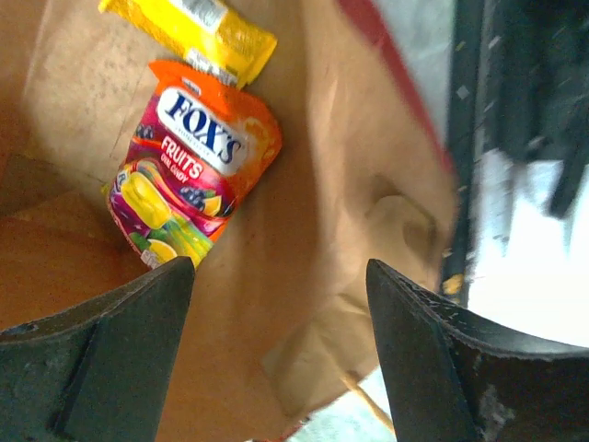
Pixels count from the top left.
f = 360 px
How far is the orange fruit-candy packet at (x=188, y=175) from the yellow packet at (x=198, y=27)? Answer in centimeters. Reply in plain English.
The direct distance between the orange fruit-candy packet at (x=188, y=175) and the yellow packet at (x=198, y=27) works out to 10.4 centimeters.
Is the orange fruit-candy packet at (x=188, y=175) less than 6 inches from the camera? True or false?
False.
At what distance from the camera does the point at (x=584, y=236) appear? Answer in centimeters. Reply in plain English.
In camera coordinates, the point at (x=584, y=236) has a depth of 19.1 centimeters.
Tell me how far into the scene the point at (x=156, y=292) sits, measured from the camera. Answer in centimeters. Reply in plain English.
Measured from the camera, the point at (x=156, y=292) is 11.1 centimeters away.
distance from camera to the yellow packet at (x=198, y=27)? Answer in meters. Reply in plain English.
Along the camera's viewing axis, the yellow packet at (x=198, y=27) is 0.252 meters out.
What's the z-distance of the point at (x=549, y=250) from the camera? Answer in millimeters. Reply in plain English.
From the viewpoint of this photo, the point at (x=549, y=250) is 200 millimeters away.
